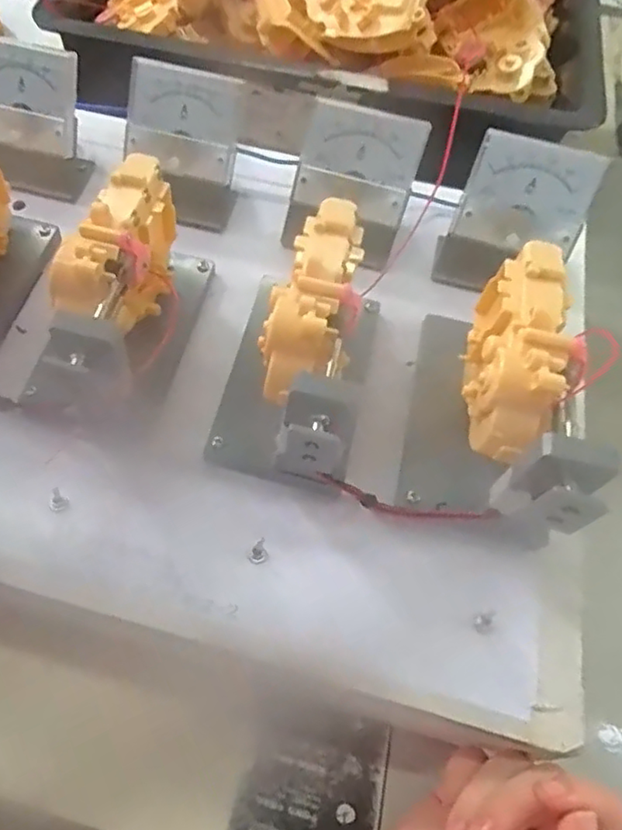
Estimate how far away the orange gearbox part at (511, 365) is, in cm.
27.3
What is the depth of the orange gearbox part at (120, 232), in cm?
31.3
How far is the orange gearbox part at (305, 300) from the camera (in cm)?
28.1
